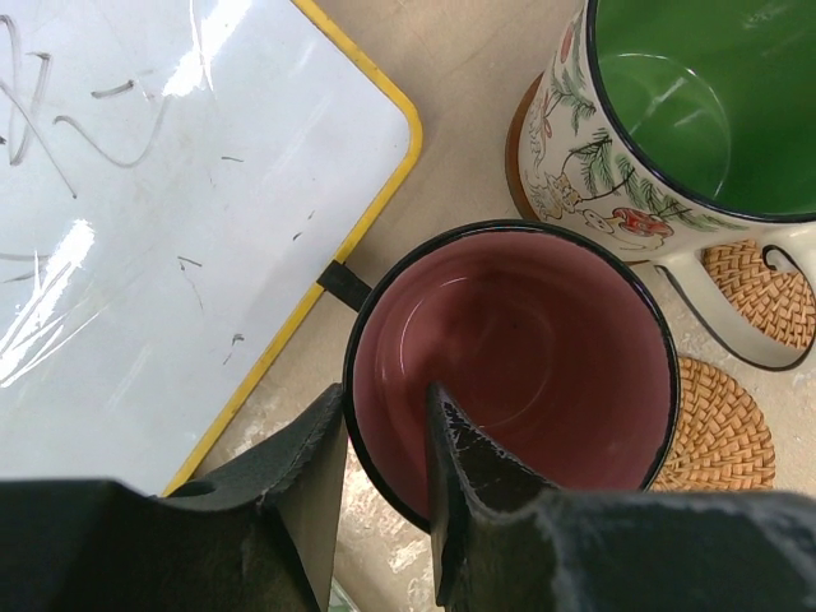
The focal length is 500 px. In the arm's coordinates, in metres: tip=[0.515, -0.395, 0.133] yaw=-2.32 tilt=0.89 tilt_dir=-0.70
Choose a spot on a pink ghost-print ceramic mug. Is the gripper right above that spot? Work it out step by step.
Pink ghost-print ceramic mug: pixel (511, 357)
Spot straight below the gripper: (389, 391)
Offset right in the picture: about 0.042 m
Offset up in the picture: about 0.009 m
Picture right, in the arm's axes = (cos(yaw), sin(yaw)) = (cos(-2.32), sin(-2.32)) = (-0.681, -0.732)
Picture up, in the arm's axes = (-sin(yaw), cos(yaw)) = (0.732, -0.681)
Move = offset right * picture right + offset up * picture up = 0.042 * (-0.681, -0.732) + 0.009 * (0.732, -0.681) = (-0.022, -0.037) m
New position = tip + move = (0.515, -0.395) + (-0.022, -0.037) = (0.493, -0.432) m
Length of the move = sqrt((-0.022)^2 + (-0.037)^2) = 0.043 m
Lined up (within 0.02 m)? 0.043 >= 0.02, so no
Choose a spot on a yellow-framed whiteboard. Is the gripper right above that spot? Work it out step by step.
Yellow-framed whiteboard: pixel (153, 191)
Spot straight below the gripper: (389, 391)
Offset right in the picture: about -0.093 m
Offset up in the picture: about 0.072 m
Picture right, in the arm's axes = (cos(yaw), sin(yaw)) = (cos(-2.32), sin(-2.32)) = (-0.681, -0.732)
Picture up, in the arm's axes = (-sin(yaw), cos(yaw)) = (0.732, -0.681)
Move = offset right * picture right + offset up * picture up = -0.093 * (-0.681, -0.732) + 0.072 * (0.732, -0.681) = (0.116, 0.019) m
New position = tip + move = (0.515, -0.395) + (0.116, 0.019) = (0.631, -0.376) m
Length of the move = sqrt(0.116^2 + 0.019^2) = 0.118 m
Lined up (within 0.02 m)? 0.118 >= 0.02, so no
